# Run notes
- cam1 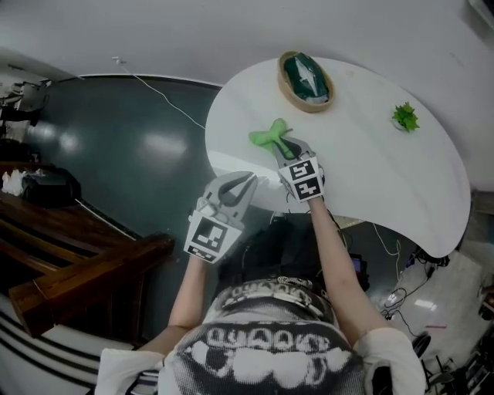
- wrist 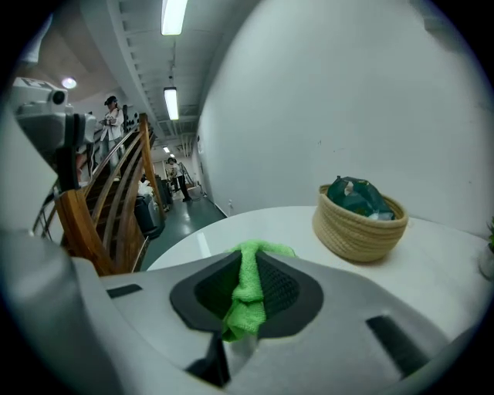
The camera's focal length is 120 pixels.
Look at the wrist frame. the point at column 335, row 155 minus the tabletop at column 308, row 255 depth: 17.3 centimeters
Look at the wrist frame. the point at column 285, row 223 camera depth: 29.2 centimeters
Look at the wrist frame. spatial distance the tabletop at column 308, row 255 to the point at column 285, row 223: 12.0 centimeters
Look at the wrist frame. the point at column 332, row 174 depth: 37.7 centimeters
